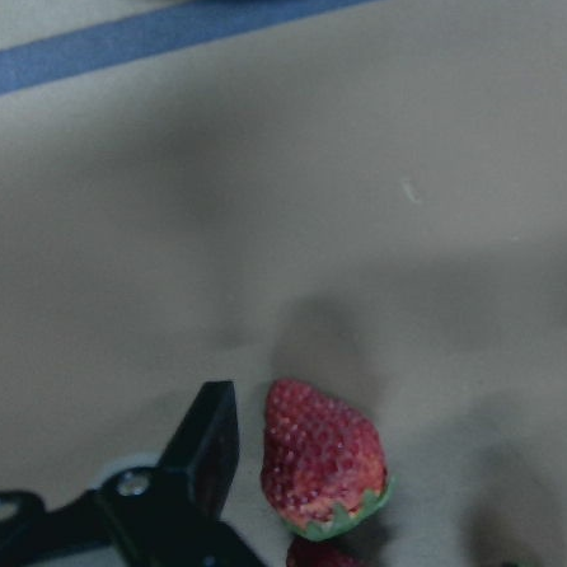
Query: What distance separates the strawberry at pixel (323, 478) from the camera?
[A] 3 inches [B] 5 inches
Result: B
Query: Width of the strawberry at pixel (323, 478) please. No need to be exact.
Result: 1 inch
